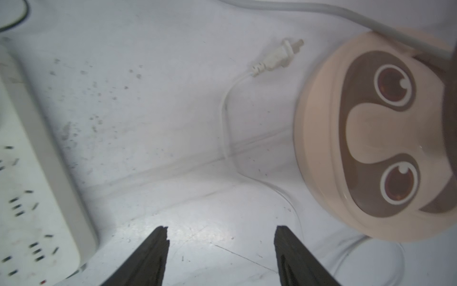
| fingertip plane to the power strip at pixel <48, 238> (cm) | 3 |
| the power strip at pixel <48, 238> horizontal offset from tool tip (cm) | left 16 |
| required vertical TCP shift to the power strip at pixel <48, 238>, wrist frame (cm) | down 5 |
